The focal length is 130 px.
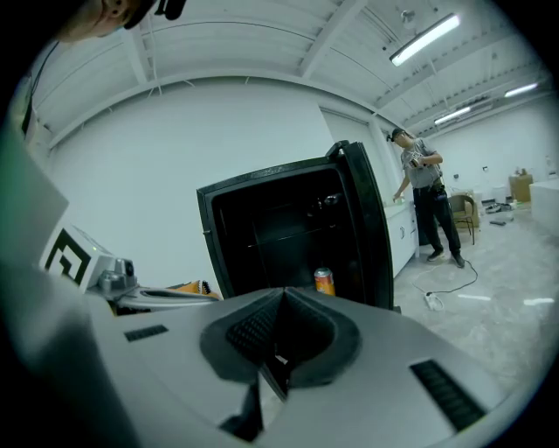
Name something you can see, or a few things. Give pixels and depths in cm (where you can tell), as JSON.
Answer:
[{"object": "person", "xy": [425, 197]}, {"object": "can", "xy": [325, 281], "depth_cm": 41.5}]

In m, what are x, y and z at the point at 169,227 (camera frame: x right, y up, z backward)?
(-0.875, -0.036, -0.837)

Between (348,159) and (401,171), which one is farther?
(401,171)

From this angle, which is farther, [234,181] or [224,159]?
[224,159]

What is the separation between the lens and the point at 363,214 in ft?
0.82

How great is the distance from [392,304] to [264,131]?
1.54 m

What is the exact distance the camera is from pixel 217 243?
0.29 m

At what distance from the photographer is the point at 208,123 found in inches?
39.07

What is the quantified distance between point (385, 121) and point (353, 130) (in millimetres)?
1603

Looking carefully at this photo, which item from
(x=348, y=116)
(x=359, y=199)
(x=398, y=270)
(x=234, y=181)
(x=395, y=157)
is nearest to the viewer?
(x=359, y=199)

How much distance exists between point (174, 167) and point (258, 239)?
100.4 cm

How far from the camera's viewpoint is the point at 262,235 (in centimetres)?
58.2

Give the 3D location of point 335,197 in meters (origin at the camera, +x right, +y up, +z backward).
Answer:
(0.136, 0.066, -0.319)

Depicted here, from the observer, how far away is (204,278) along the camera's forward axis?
90.0 centimetres

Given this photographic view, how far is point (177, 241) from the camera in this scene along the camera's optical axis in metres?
0.85

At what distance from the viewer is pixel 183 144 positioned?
35.70 inches

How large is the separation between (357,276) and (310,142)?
4.990ft

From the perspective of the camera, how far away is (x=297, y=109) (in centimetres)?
137.7
